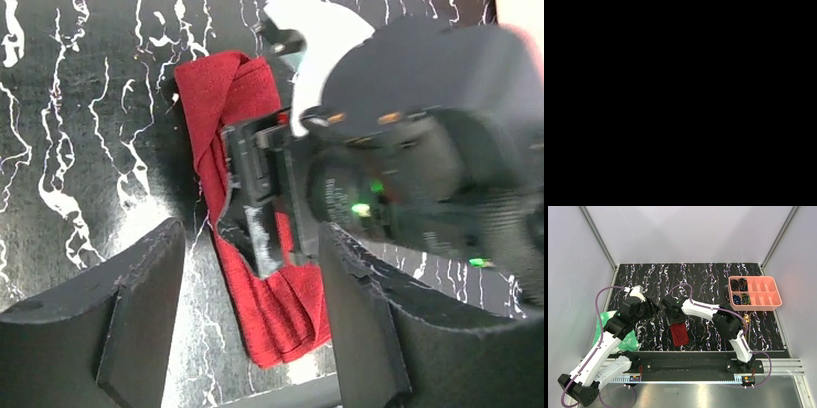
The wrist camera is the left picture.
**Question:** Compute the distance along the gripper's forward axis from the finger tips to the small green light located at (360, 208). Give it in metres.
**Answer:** 0.048 m

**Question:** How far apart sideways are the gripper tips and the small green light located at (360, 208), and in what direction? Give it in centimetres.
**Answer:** right by 5.3 cm

